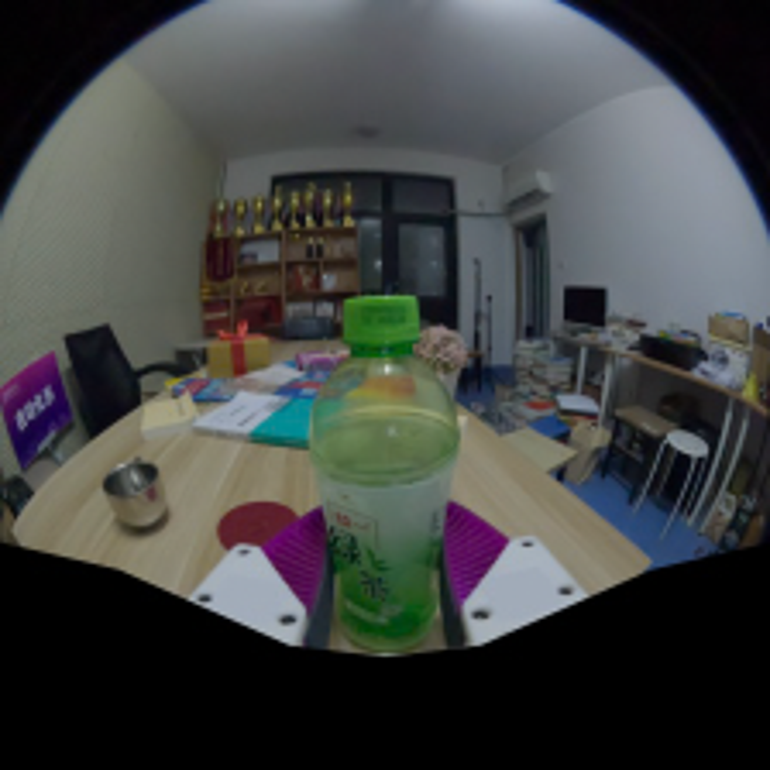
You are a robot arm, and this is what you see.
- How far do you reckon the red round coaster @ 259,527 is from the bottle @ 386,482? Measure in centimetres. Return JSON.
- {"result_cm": 23.3}
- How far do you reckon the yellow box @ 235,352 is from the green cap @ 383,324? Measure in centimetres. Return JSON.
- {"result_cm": 84.0}
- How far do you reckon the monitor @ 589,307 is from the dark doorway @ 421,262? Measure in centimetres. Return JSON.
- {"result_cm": 202.4}
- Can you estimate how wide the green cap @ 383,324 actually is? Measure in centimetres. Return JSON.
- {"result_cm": 2.4}
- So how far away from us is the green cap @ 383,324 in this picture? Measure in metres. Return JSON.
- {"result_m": 0.096}
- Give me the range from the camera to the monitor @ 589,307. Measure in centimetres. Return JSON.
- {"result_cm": 203.1}
